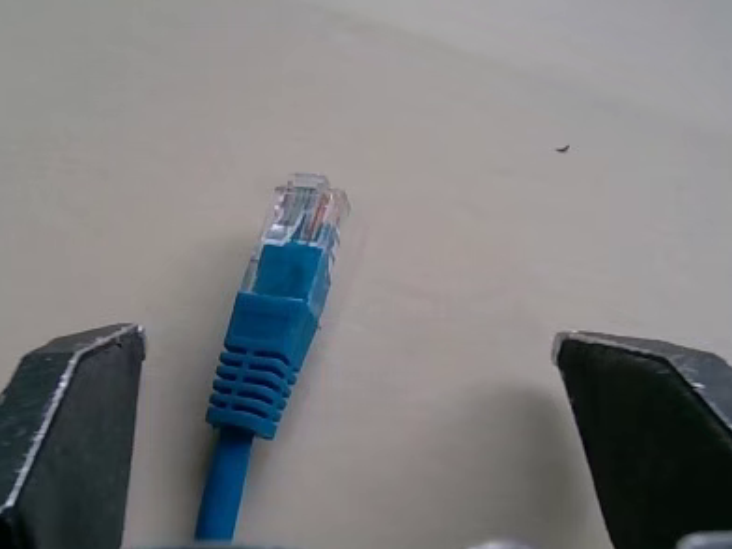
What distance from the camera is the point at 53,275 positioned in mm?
118

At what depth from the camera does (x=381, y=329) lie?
0.382ft

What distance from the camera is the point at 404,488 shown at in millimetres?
102

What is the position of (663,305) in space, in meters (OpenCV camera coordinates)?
(0.047, 0.005, 0.121)

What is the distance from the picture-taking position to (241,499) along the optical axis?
3.87 inches

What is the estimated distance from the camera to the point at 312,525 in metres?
0.10

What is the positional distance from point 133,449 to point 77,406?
33 millimetres

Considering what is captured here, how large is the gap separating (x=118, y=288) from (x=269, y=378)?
0.118 feet

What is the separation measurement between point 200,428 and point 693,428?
0.07m

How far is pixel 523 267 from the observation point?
0.12 metres

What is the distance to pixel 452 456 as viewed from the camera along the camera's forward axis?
0.10 metres

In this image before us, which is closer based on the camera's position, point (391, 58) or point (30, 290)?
point (30, 290)

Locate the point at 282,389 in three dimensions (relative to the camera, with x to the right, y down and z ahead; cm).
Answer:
(-1.1, 1.6, 10.0)

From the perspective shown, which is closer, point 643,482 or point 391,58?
point 643,482

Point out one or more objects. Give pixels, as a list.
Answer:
- cable [275,327]

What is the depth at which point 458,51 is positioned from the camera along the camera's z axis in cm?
15.8

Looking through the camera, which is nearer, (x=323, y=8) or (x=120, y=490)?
(x=120, y=490)

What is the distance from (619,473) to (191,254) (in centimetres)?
7.4
